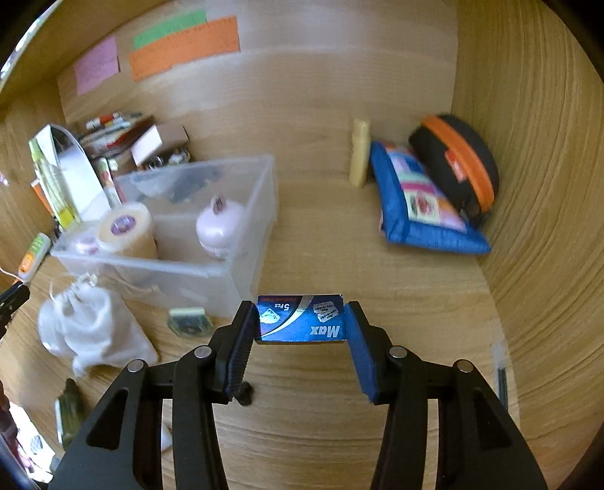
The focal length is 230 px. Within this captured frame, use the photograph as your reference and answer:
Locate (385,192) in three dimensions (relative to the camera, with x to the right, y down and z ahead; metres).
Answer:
(0.092, -0.062, 0.231)

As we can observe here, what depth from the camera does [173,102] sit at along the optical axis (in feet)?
0.951

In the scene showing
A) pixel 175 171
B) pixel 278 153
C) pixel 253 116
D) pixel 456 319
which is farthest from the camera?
pixel 278 153

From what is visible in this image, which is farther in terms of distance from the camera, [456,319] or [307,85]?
[307,85]

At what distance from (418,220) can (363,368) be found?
0.540 feet

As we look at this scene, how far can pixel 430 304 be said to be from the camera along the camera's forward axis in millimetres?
192

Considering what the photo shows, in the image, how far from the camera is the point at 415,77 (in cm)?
23.3

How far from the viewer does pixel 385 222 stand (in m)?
0.211

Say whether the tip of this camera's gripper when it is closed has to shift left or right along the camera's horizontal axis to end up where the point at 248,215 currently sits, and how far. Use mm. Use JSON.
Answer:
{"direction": "left", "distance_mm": 37}

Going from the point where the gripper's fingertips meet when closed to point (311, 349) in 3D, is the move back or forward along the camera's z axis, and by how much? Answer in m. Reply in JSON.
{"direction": "forward", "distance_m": 0.042}

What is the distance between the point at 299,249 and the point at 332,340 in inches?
5.77

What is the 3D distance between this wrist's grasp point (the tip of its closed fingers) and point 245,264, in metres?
0.059

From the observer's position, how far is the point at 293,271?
228 millimetres

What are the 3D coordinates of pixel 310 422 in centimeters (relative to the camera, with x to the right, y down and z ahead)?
(0.8, 12.1, 13.1)

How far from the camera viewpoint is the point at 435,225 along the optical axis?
0.194 metres

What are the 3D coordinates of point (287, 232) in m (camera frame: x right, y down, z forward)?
(-0.012, -0.020, 0.268)

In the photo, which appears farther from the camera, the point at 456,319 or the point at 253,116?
the point at 253,116

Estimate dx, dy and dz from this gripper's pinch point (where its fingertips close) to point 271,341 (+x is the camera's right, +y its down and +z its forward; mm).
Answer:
(-15, 11, -16)

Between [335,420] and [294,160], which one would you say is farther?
[294,160]

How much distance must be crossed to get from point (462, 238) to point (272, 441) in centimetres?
24.2

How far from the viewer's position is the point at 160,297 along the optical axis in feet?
0.589

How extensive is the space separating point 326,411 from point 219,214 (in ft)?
0.652

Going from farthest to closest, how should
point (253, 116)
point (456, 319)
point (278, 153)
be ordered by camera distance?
point (278, 153), point (253, 116), point (456, 319)

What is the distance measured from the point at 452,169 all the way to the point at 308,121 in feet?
0.723

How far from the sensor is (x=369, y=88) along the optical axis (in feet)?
0.858

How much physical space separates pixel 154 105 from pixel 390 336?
1.558 feet

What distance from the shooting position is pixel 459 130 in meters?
0.180
